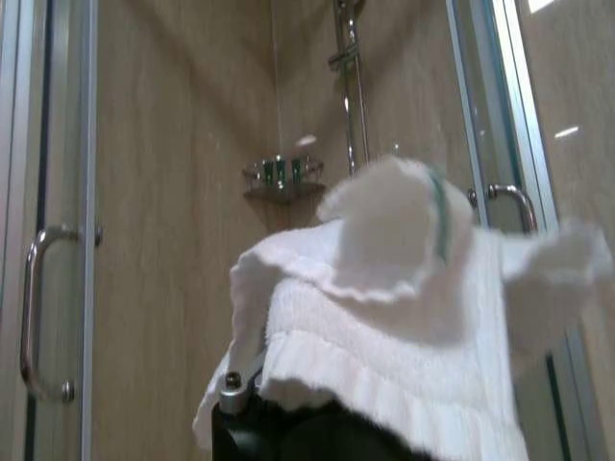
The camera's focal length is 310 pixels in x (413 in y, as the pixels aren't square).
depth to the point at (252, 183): 870 mm.
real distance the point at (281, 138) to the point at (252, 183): 178 mm.
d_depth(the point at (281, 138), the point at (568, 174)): 529 mm.
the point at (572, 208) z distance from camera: 457 mm.
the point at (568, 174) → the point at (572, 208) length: 39 mm.
